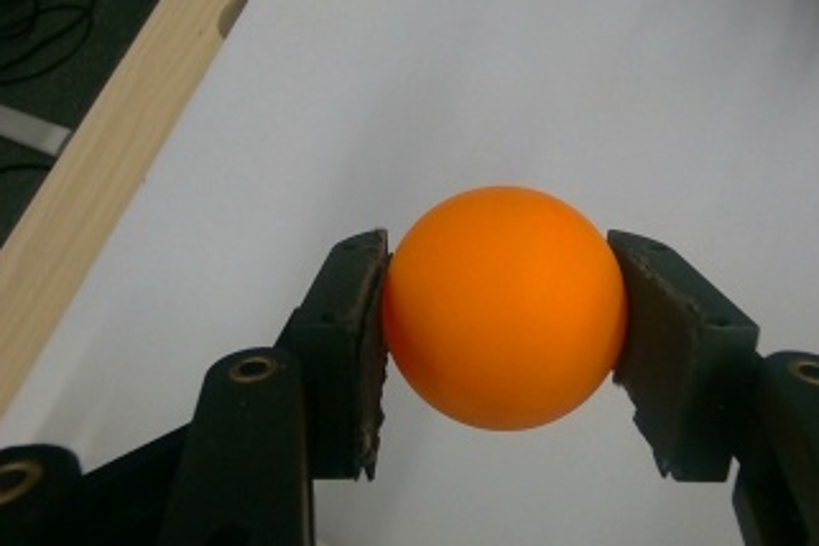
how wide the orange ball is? 36 millimetres.
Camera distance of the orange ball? 73 millimetres.
